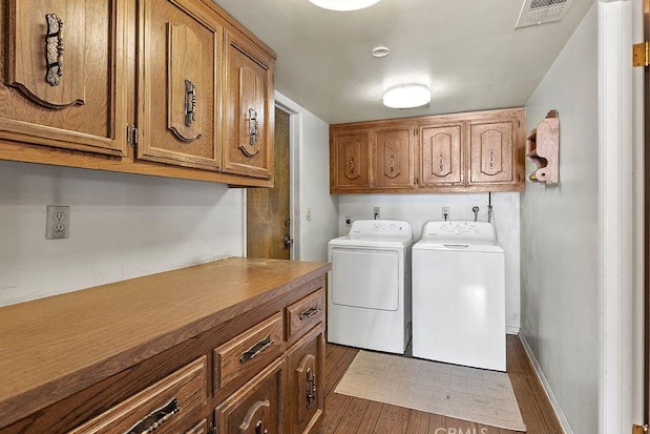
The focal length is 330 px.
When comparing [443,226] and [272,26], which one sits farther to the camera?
[443,226]

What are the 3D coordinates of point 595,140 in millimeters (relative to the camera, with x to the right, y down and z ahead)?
(1148, -324, 1413)

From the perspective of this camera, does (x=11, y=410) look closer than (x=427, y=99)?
Yes

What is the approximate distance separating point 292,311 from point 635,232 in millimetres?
1399

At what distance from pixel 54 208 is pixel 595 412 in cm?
227

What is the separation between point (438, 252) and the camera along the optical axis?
275cm

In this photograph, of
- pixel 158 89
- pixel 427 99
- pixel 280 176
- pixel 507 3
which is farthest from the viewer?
pixel 280 176

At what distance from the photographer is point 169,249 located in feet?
5.36

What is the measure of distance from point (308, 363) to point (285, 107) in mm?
2038

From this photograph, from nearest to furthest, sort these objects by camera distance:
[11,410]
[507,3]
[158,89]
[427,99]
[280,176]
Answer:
[11,410]
[158,89]
[507,3]
[427,99]
[280,176]

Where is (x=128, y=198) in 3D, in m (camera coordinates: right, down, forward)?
(-0.84, -0.08, 1.43)

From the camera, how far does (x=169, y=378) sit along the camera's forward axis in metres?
0.85

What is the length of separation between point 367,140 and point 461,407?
8.09ft

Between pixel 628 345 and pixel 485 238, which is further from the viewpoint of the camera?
pixel 485 238

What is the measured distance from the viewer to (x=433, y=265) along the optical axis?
2760 mm

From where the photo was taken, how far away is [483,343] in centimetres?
260

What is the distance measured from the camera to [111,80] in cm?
104

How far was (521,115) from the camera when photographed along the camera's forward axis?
297cm

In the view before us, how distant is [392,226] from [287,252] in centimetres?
120

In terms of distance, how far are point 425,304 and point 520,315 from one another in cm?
117

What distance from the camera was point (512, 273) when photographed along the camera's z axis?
3.29m

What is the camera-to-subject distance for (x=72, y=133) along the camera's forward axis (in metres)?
0.93

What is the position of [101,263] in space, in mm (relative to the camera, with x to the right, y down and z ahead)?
(-881, 183, 1313)
